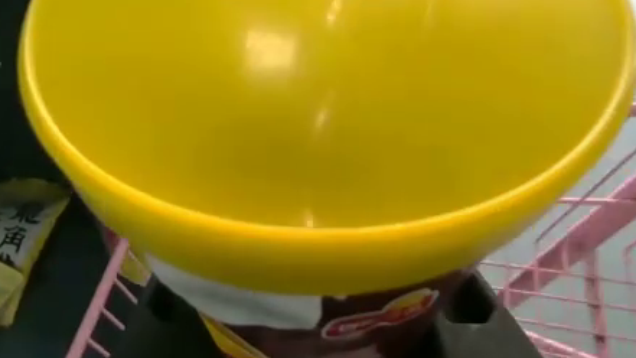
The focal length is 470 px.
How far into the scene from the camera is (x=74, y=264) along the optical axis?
530 millimetres

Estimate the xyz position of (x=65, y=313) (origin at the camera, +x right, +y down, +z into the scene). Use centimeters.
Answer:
(-27.8, 14.9, 49.4)

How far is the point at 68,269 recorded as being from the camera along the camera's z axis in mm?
527

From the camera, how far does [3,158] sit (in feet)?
1.882

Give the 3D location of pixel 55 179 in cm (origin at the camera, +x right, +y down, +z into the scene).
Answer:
(-34.2, 0.1, 58.9)

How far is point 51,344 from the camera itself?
47.4 centimetres

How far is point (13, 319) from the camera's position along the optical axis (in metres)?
0.494

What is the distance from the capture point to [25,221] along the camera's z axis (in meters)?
0.549

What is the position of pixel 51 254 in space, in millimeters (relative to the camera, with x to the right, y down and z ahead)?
(-321, 91, 540)

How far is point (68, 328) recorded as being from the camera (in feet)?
1.584

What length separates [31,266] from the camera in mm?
522

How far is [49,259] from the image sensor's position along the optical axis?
1.760ft
